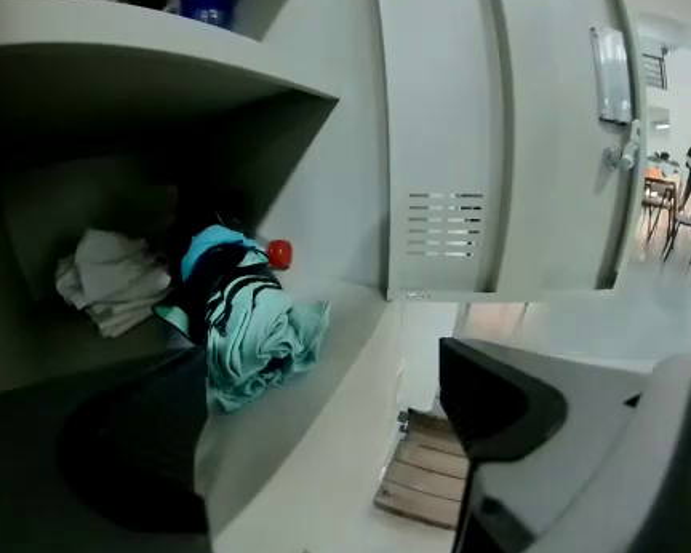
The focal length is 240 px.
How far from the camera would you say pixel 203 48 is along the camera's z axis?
2.77 inches

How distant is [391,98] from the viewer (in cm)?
17.0

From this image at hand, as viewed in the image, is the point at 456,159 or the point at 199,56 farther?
the point at 456,159

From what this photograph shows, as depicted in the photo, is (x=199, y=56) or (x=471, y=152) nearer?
(x=199, y=56)

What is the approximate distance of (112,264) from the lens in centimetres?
19.2

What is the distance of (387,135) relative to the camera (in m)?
0.187

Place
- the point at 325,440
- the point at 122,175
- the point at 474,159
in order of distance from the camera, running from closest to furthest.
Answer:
the point at 325,440 < the point at 474,159 < the point at 122,175

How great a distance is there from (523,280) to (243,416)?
0.858 ft

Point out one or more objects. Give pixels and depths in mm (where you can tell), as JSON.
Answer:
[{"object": "shelf", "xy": [114, 34]}, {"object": "crumpled pale cloth", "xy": [114, 282], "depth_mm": 189}, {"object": "teal-and-black umbrella", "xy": [245, 323], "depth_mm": 131}, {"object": "door", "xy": [498, 67], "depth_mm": 138}, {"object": "open locker", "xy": [323, 171], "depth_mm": 226}]

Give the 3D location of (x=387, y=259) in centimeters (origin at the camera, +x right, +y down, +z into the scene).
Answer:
(4.3, -1.6, 24.4)

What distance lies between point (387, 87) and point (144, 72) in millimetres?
180

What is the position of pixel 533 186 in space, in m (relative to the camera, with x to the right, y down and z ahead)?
(0.168, -0.072, 0.177)

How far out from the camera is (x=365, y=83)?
172mm

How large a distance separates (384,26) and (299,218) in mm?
208

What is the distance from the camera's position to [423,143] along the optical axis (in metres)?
0.185

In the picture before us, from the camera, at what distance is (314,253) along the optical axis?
0.272 metres

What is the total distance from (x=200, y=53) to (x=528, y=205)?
262 millimetres

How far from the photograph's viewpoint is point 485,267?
0.717ft
